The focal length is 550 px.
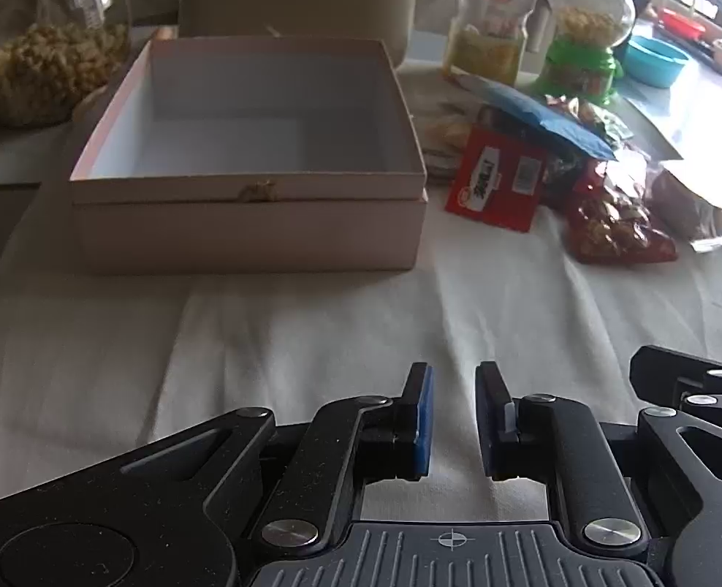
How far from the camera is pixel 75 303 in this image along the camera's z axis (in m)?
0.283

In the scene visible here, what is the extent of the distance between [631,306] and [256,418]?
0.936 ft

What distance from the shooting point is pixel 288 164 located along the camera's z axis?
39.1 centimetres

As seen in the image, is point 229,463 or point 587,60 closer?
point 229,463

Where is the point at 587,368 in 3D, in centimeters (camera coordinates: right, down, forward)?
(12.1, 4.2, 27.7)

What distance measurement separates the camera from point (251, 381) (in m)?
0.260

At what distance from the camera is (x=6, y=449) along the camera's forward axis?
214 mm

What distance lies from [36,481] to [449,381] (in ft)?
0.678

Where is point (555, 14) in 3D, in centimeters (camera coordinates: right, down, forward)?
(19.4, -28.9, 48.8)

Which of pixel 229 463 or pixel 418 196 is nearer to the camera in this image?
pixel 229 463

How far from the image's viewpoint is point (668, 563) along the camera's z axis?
52 mm

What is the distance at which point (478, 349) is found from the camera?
11.17 inches

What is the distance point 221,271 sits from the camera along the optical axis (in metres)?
0.310

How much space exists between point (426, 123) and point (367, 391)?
27.2 cm

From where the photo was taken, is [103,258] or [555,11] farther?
[555,11]

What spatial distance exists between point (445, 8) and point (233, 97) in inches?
49.03

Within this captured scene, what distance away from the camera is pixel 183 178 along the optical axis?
26.5 cm

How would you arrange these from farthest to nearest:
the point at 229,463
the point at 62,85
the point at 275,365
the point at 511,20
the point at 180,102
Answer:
1. the point at 62,85
2. the point at 511,20
3. the point at 180,102
4. the point at 275,365
5. the point at 229,463

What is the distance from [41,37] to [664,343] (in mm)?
789

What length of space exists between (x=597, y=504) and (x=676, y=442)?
0.076 ft

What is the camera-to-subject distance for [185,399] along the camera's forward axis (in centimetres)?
24.8

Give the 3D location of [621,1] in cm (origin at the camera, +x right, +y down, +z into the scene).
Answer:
(25.5, -29.5, 44.9)

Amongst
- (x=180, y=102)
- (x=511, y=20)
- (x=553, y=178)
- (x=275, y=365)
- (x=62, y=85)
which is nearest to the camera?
(x=275, y=365)
